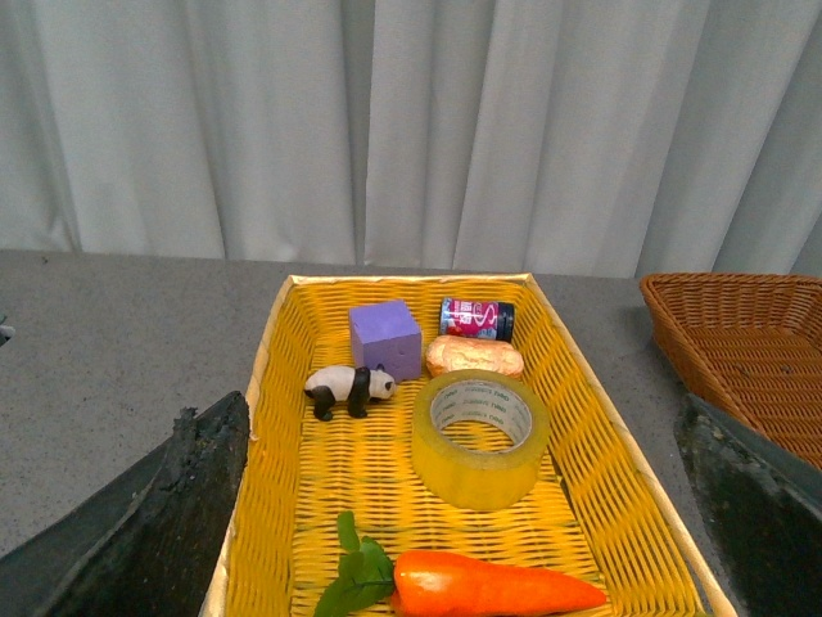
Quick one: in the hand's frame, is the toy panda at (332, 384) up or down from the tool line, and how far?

0.211m down.

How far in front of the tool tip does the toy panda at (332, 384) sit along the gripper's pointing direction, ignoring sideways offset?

0.283m.

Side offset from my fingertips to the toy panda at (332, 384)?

0.079m to the left.

